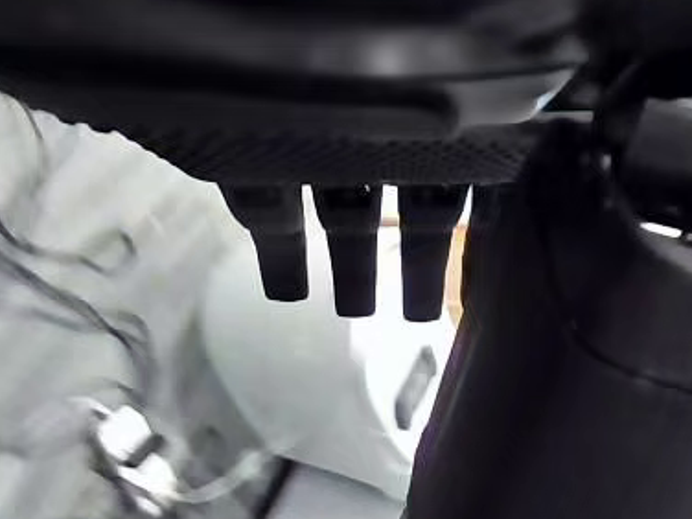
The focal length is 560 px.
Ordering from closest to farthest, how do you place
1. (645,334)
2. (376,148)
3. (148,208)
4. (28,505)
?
1. (645,334)
2. (376,148)
3. (28,505)
4. (148,208)

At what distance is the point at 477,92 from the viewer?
0.182 ft

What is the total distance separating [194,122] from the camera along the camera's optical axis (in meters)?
0.065

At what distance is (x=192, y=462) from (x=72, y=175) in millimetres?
548

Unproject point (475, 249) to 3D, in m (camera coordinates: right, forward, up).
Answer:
(0.028, 0.119, 0.002)

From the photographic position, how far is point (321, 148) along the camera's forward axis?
7.2cm

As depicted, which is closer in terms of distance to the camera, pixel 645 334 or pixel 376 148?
pixel 645 334

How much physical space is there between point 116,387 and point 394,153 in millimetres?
963

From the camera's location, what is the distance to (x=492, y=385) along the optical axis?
0.058m

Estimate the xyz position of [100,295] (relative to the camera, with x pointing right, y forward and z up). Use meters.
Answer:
(-0.363, 0.909, -0.060)

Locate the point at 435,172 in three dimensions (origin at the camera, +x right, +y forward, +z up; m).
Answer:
(0.013, 0.081, 0.012)

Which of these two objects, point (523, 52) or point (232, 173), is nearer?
point (523, 52)

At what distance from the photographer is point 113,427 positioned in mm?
928

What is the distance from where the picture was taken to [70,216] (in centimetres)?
86.6

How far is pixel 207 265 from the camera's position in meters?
1.093

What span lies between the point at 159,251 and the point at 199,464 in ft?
1.383

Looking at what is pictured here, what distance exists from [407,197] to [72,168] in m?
0.848

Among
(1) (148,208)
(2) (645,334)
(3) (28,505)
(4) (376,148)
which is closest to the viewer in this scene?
(2) (645,334)

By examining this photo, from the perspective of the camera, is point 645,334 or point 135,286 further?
point 135,286

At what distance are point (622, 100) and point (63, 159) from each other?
90.4 centimetres

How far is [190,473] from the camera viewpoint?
1.078 meters

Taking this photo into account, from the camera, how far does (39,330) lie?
835mm

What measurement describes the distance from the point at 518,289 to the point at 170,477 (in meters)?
1.097
